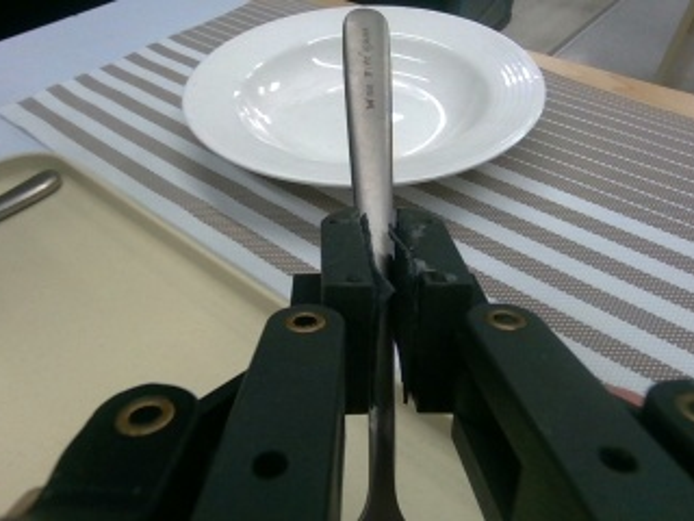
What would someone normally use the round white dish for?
It is normally used for serving and eating food.
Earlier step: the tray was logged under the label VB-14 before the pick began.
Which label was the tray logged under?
VB-14
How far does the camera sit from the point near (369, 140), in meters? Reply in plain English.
I'd estimate 0.106 m.
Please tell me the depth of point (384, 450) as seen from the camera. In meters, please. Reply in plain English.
Roughly 0.086 m from the viewpoint.
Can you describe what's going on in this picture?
A dark robotic gripper is holding a metal utensil upright by its handle. Behind it, an empty white round dish sits on a striped placemat, and a cream-coloured tray with another metal handle resting in it is on the left.
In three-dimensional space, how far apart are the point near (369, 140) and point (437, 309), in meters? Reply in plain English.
About 0.046 m, straight-line.
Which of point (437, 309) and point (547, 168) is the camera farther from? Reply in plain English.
Point (547, 168) is farther.
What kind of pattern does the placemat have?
Stripes
